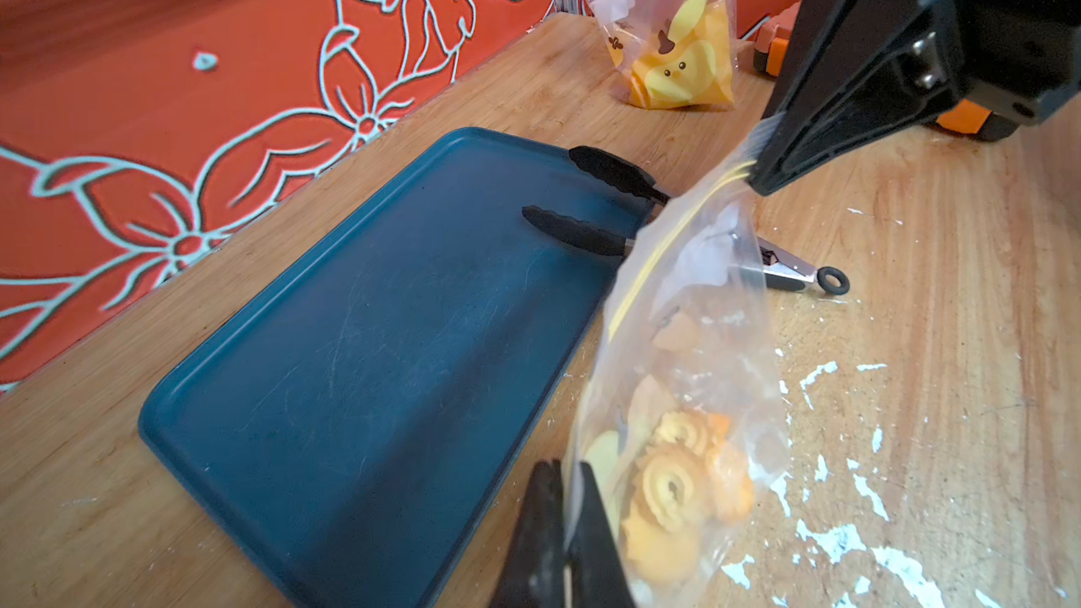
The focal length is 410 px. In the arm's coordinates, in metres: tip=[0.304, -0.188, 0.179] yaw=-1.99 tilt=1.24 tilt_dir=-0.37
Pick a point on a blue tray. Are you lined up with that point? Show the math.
Blue tray: at (344, 421)
Going straight down, the gripper lands at: (569, 481)
Error right in the picture ≈ -0.174 m
Error up in the picture ≈ 0.086 m
Picture right, in the arm's axes = (cos(yaw), sin(yaw)) = (cos(-1.99), sin(-1.99)) = (-0.407, -0.913)
Picture up, in the arm's axes = (-sin(yaw), cos(yaw)) = (0.913, -0.407)
Move = error right × picture right + error up × picture up = -0.174 × (-0.407, -0.913) + 0.086 × (0.913, -0.407) = (0.149, 0.124) m
Goal = tip + move = (0.304, -0.188) + (0.149, 0.124) = (0.453, -0.064) m
Length of the move = √(0.149² + 0.124²) = 0.194 m
Lined up (within 0.02 m)? 0.194 ≥ 0.02, so no
